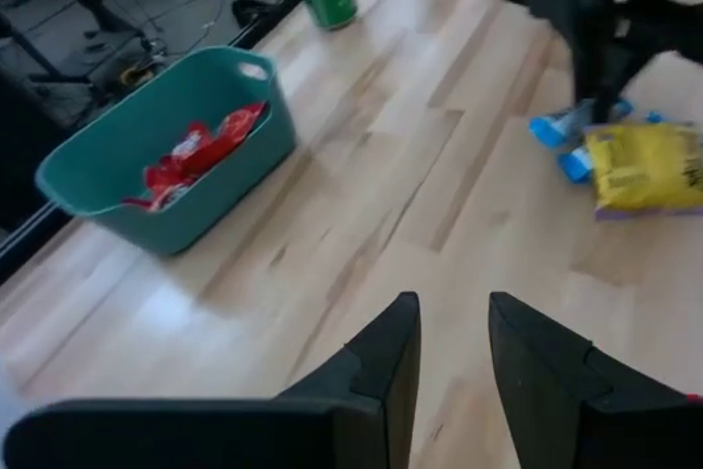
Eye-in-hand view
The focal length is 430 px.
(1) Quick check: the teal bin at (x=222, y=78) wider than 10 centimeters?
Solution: yes
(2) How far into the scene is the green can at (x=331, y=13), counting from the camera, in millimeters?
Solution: 548 millimeters
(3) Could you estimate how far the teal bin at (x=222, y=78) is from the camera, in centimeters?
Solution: 45.3 centimeters
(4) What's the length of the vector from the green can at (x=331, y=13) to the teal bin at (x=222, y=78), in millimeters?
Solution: 180 millimeters
